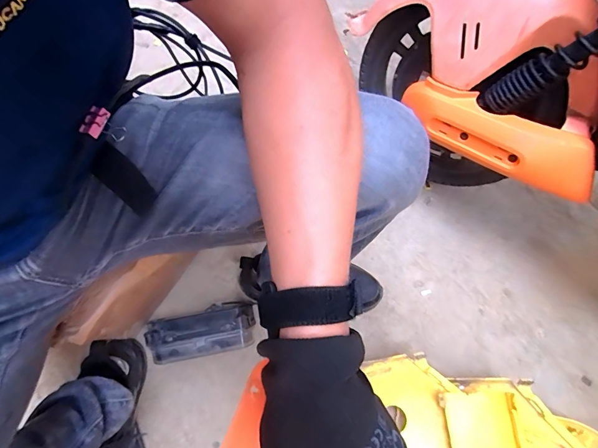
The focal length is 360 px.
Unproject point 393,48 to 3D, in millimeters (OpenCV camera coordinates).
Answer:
(188, -351, 718)

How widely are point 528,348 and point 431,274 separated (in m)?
0.219

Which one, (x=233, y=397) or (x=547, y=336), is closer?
(x=233, y=397)

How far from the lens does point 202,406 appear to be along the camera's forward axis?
62.5 cm

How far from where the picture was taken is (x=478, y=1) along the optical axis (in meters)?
0.516

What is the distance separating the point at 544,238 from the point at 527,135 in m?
0.362

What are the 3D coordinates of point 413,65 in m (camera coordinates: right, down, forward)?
(0.222, -0.307, 0.696)

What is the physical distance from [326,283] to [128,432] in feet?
1.698

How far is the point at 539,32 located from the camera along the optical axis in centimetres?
47.6

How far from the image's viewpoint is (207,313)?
0.638 metres

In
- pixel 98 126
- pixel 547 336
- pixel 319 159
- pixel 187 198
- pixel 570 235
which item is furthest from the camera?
pixel 570 235

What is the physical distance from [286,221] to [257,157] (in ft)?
0.178

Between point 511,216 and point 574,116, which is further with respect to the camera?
point 511,216

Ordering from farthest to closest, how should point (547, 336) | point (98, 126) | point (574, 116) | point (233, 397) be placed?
point (547, 336) → point (233, 397) → point (574, 116) → point (98, 126)

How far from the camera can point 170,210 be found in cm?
36.2

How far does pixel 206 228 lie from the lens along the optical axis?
1.201 feet

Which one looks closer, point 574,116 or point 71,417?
point 71,417

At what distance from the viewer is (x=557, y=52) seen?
47.3cm

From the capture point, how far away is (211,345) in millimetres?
622

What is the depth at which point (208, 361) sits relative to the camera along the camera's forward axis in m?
0.655

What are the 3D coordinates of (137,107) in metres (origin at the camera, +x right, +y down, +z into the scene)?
(-0.162, -0.117, 0.363)

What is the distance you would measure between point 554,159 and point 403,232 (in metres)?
0.313

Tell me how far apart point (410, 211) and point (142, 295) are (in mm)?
561
